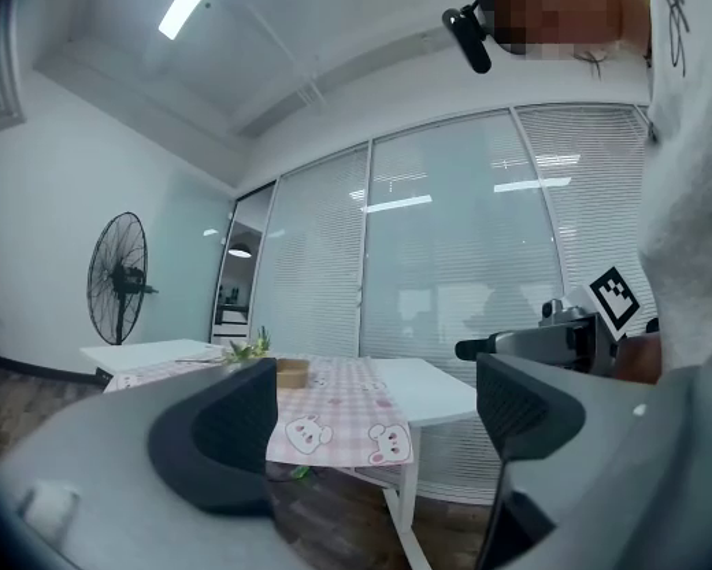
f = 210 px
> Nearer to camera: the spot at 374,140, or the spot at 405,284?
the spot at 405,284
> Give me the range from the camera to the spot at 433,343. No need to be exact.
1014 millimetres
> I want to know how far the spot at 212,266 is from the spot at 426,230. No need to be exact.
2510 millimetres
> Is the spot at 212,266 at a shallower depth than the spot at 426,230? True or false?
false
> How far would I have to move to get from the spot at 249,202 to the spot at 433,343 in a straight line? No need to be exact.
2639 millimetres
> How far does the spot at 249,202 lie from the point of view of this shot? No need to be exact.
2422 millimetres
